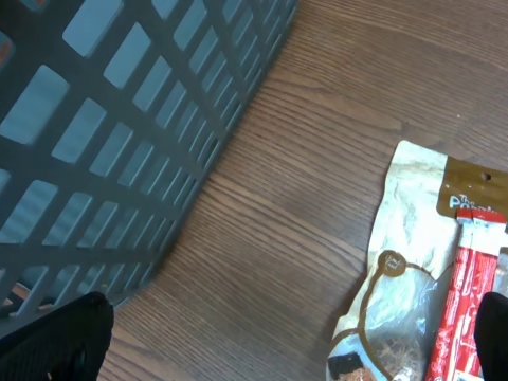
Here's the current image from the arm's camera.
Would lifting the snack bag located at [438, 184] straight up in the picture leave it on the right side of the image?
Yes
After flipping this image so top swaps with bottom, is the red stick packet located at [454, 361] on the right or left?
Right
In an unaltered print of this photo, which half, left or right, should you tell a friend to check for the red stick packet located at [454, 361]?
Right
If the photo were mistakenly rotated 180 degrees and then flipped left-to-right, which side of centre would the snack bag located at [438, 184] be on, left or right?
Right
